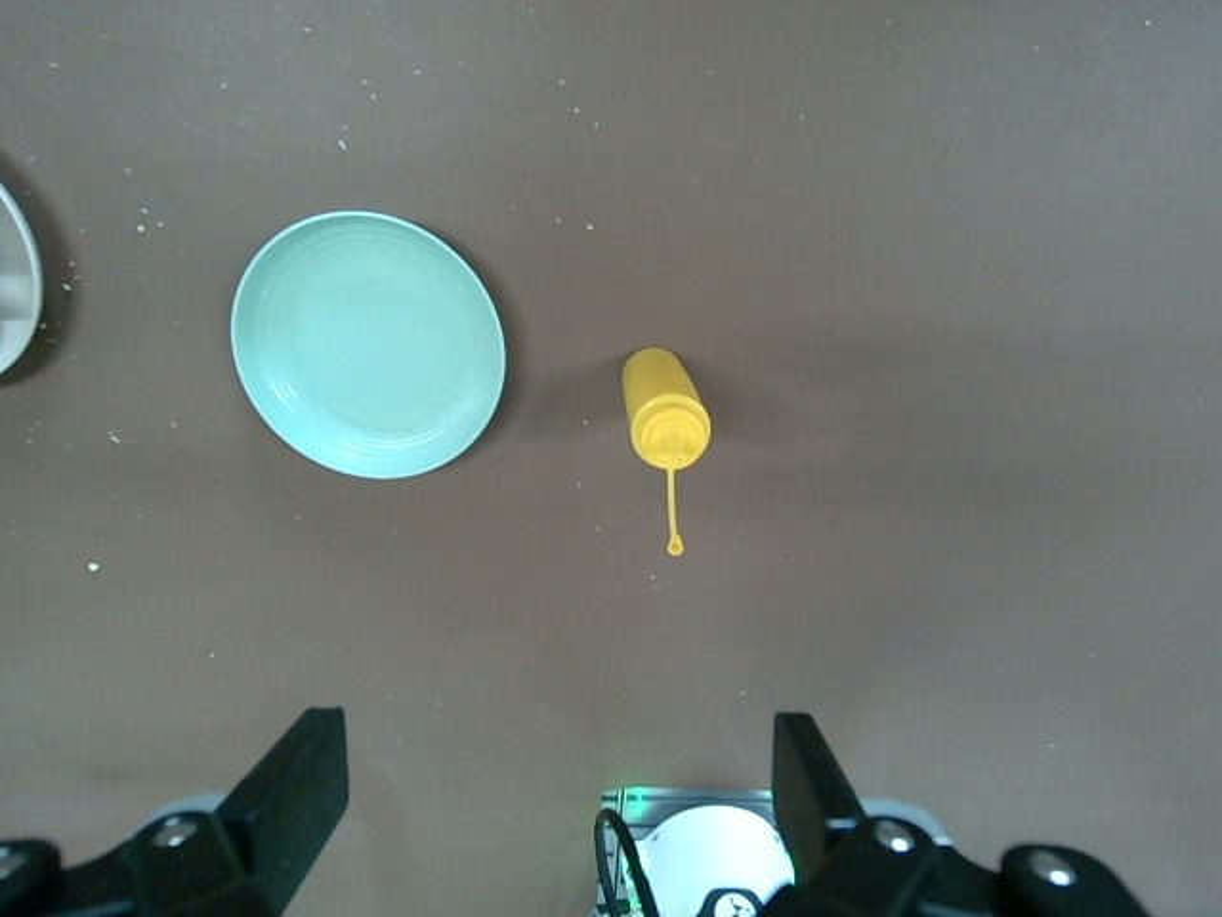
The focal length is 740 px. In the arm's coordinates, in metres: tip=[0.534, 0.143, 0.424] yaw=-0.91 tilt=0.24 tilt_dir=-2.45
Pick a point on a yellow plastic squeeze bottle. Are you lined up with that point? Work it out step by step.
Yellow plastic squeeze bottle: at (669, 419)
Going straight down, the gripper lands at: (591, 346)
Error right in the image ≈ 0.047 m
Error up in the image ≈ -0.014 m
Image right, in the arm's axes = (cos(yaw), sin(yaw)) = (cos(-0.91), sin(-0.91)) = (0.614, -0.790)
Image up, in the arm's axes = (-sin(yaw), cos(yaw)) = (0.790, 0.614)
Move = error right × image right + error up × image up = 0.047 × (0.614, -0.790) + (-0.014) × (0.790, 0.614) = (0.018, -0.046) m
New position = tip + move = (0.534, 0.143) + (0.018, -0.046) = (0.552, 0.097) m
Length of the move = √(0.018² + (-0.046)²) = 0.049 m
Lined up (within 0.02 m)? 0.049 ≥ 0.02, so no
